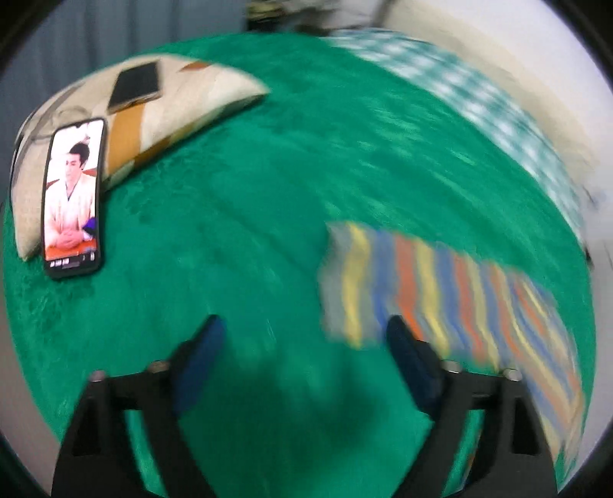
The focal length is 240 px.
Measure the straight-line distance from point (333,57) to point (168,141). In cm, please. Number only.

64.2

Measure the straight-line distance from point (489,263) to point (248,407). In cm, please. Number only.

31.1

Measure the straight-line distance from point (296,427) to point (205,348). In cm, please. Number only.

9.3

How far is point (205,348) from where the picture was taken in cm? Number only.

8.9

Does point (179,278) or point (296,427) sit farther from the camera?

point (179,278)

Please report the distance between the lens and point (168,141). In cm, please. Number only.

20.6

How far from the camera would you say point (248,407) is in cm? Number only.

12.9

Which of point (489,263) and point (333,57) is at the greater distance from the camera?

point (333,57)

